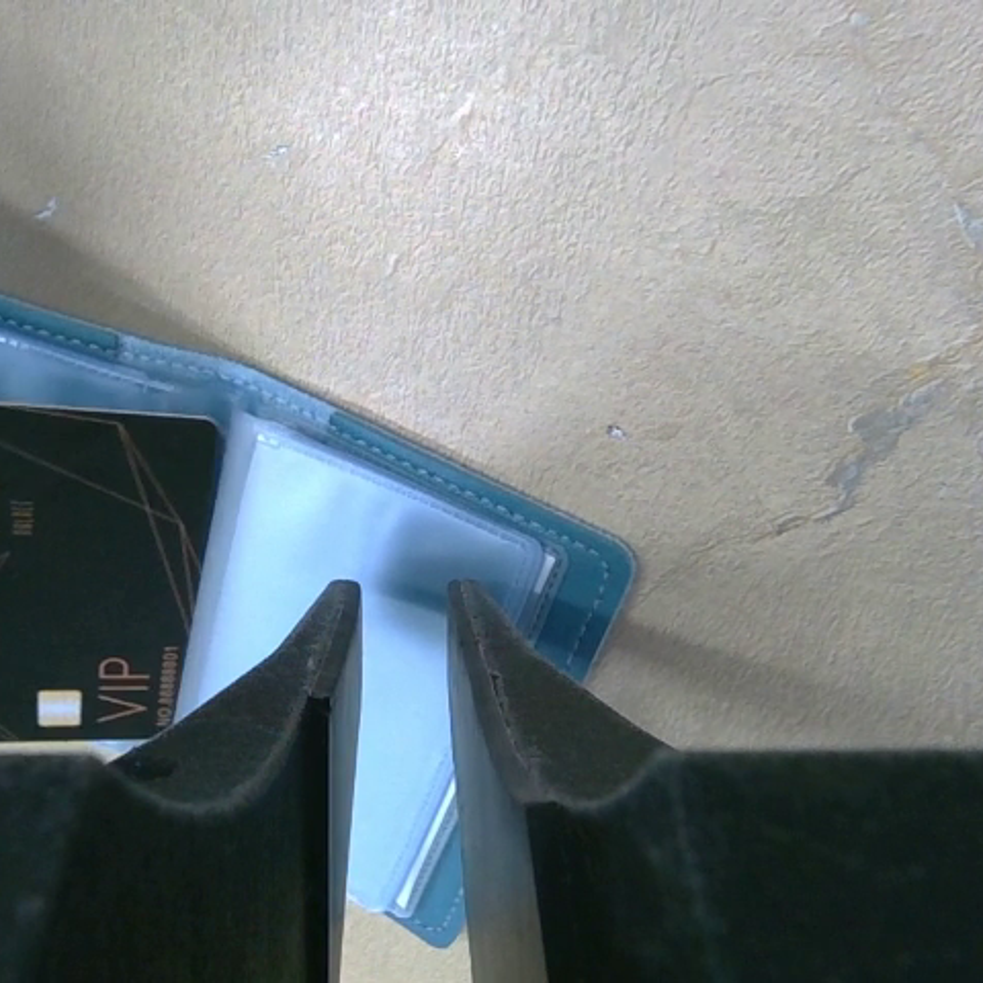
Prompt: Is the black VIP credit card near (64, 564) located on the left relative to the gripper in this image?
(a) Yes
(b) No
Response: a

Prompt: would 35 millimeters of forward travel leave the gripper short of the black VIP credit card near (64, 564)
(a) No
(b) Yes
Response: a

